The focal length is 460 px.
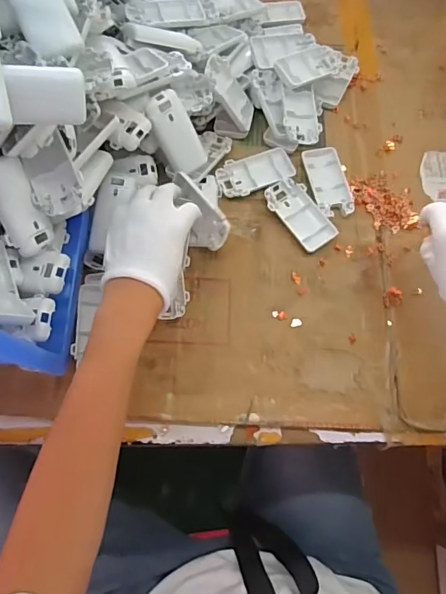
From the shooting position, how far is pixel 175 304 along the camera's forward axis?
1.659ft

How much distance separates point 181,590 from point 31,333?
30.5 cm

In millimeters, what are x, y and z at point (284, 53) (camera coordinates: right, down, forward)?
(82, -326, 590)

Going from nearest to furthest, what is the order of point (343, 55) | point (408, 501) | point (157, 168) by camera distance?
point (157, 168) → point (343, 55) → point (408, 501)

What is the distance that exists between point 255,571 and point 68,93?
48.3cm

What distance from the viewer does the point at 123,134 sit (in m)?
0.480

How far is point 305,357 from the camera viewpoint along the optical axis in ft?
1.659

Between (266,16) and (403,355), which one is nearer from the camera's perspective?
(403,355)

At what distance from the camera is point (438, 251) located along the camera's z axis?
0.424 m

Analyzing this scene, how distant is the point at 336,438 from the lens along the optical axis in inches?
19.08

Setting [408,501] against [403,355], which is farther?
[408,501]

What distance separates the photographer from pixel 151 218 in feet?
1.461

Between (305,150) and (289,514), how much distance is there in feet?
1.534

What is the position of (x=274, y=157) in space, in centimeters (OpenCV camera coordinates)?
(6.4, -17.6, 56.4)

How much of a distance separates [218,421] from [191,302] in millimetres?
131

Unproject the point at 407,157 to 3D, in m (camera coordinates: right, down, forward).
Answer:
(0.238, -0.182, 0.584)

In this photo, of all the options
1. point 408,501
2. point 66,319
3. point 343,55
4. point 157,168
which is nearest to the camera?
point 66,319

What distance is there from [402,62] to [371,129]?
0.133 m

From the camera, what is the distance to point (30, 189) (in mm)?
431

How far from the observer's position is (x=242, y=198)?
0.554 metres

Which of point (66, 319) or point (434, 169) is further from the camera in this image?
point (434, 169)

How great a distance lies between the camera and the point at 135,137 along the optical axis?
0.482 m

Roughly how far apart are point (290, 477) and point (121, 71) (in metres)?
0.531
